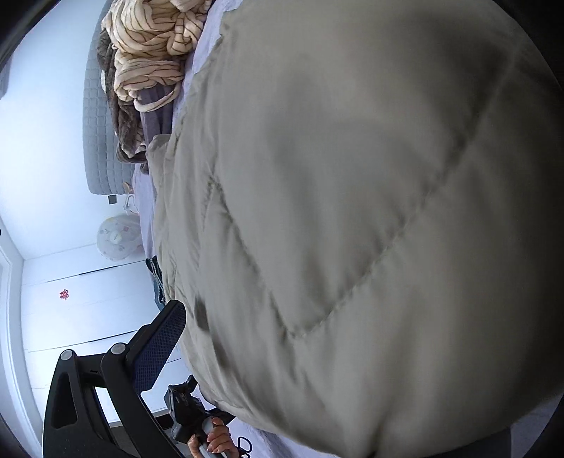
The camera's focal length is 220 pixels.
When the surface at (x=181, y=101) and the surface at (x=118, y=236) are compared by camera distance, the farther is the surface at (x=118, y=236).
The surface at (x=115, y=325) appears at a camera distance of 5 ft.
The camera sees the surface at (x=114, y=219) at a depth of 5 ft.
